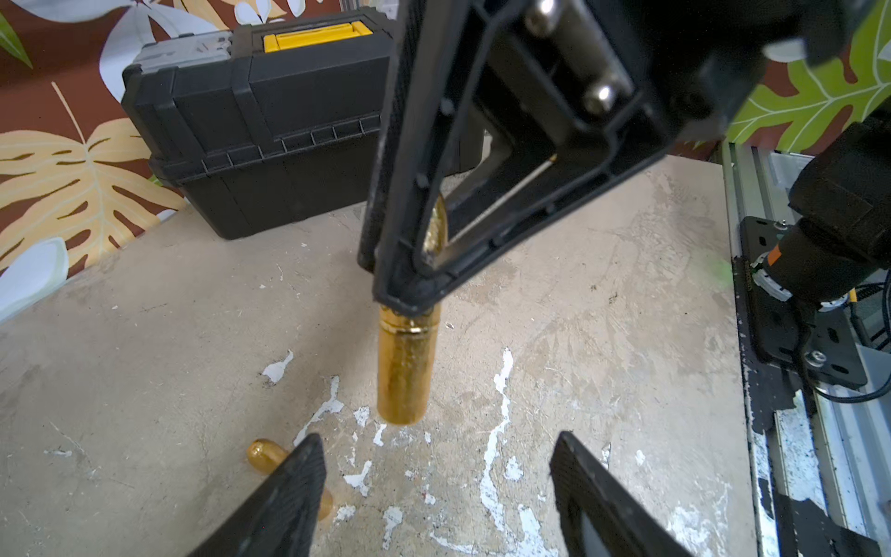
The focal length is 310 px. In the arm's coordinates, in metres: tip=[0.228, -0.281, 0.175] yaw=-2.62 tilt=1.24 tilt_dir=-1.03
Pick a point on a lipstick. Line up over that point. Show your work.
Lipstick: at (407, 372)
Spot straight below the gripper: (457, 533)
Offset right in the image: about -0.010 m
Offset up in the image: about 0.017 m
Image right, in the arm's axes = (cos(yaw), sin(yaw)) = (cos(-2.62), sin(-2.62)) = (-0.867, -0.498)
Image up, in the arm's axes = (-sin(yaw), cos(yaw)) = (0.498, -0.867)
Move = offset right * image right + offset up * image up = -0.010 * (-0.867, -0.498) + 0.017 * (0.498, -0.867) = (0.017, -0.010) m
Goal = tip + move = (0.228, -0.281) + (0.017, -0.010) = (0.245, -0.291) m
Distance to move = sqrt(0.017^2 + (-0.010)^2) = 0.01972 m
Lined up before moving (within 0.02 m)? 0.01972 < 0.02, so yes
